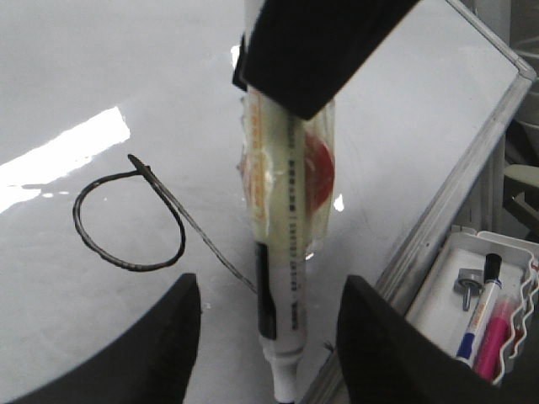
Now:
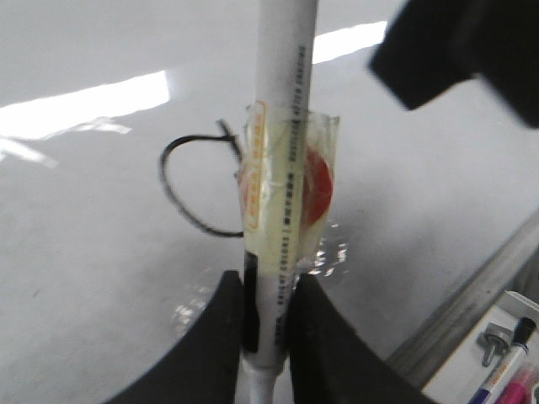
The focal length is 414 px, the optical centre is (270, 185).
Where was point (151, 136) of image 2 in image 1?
[57, 194]
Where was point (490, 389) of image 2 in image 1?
[474, 331]
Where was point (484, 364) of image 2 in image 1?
[465, 309]
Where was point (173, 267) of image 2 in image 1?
[106, 311]
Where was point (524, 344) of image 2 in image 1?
[496, 279]
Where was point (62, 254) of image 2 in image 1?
out of view
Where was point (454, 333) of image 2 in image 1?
[401, 292]
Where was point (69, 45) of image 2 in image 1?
out of view
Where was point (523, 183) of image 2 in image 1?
[445, 134]
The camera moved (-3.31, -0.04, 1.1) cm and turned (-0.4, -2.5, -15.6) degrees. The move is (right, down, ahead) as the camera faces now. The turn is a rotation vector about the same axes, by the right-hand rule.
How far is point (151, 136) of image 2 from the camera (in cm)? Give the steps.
Same point in image 1: (57, 194)
Lens distortion: small
Corrected for the turn = (57, 194) rotated by (0.4, 2.5, 15.6) degrees = (85, 137)
Parallax in x = 85 - 151 = -66 px
Pixels from centre = 85 - 270 = -185 px
Depth = (focal length * move right - pixels from centre * move ahead) / parallax = (414 * (-3.31) - (-185) * 1.1) / (-66) = (-1370.34 - (-203.5)) / (-66) = -1166.84 / (-66) = 17.7 cm
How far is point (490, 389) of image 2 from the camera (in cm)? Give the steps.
Same point in image 1: (474, 331)
Lens distortion: small
Corrected for the turn = (474, 331) rotated by (0.4, 2.5, 15.6) degrees = (448, 383)
Parallax in x = 448 - 490 = -42 px
Pixels from centre = 448 - 270 = 178 px
Depth = (focal length * move right - pixels from centre * move ahead) / parallax = (414 * (-3.31) - 178 * 1.1) / (-42) = (-1370.34 - 195.8) / (-42) = -1566.14 / (-42) = 37.3 cm
